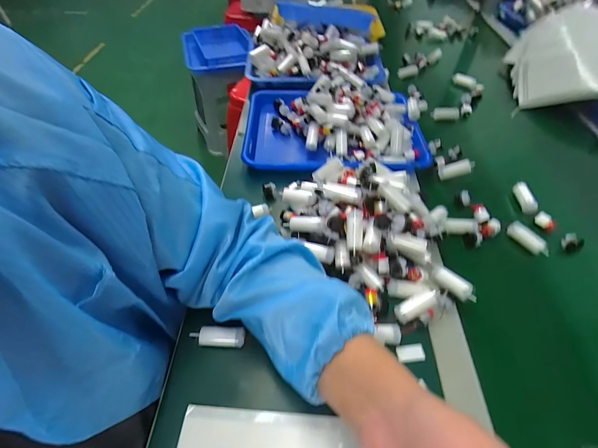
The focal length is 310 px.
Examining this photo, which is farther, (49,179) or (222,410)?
(222,410)

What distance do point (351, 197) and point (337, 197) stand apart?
0.058ft

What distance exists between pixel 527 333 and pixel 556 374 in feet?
0.229

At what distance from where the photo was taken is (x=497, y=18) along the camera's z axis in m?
1.149

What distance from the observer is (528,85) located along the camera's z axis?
73.9 centimetres

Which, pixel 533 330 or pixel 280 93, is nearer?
pixel 533 330

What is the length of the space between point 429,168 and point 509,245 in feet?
0.576

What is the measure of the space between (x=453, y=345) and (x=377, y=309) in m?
0.099

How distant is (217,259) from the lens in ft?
0.990

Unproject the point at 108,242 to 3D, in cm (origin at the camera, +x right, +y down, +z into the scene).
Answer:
(-13.2, 1.3, 21.6)

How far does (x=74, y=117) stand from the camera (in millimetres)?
188

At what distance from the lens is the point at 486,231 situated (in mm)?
471

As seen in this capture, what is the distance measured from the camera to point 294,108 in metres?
0.626

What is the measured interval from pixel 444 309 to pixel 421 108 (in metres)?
0.499

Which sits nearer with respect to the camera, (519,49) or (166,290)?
(166,290)

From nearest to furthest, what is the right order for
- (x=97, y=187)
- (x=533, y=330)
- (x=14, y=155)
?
1. (x=14, y=155)
2. (x=97, y=187)
3. (x=533, y=330)

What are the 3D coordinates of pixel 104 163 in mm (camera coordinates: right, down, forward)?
(-124, -38, 198)

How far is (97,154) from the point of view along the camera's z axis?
0.195 meters

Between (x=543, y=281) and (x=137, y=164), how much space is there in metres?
0.567

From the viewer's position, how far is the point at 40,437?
174mm

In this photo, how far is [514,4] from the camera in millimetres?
1124

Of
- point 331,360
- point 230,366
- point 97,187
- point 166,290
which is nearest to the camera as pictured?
point 97,187

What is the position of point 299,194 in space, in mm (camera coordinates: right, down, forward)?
(1, -44, 466)
